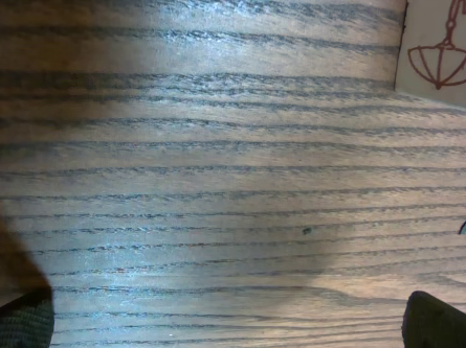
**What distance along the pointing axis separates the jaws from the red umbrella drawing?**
1.5 cm

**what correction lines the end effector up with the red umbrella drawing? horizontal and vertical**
5.5 cm to the right, 6.3 cm up

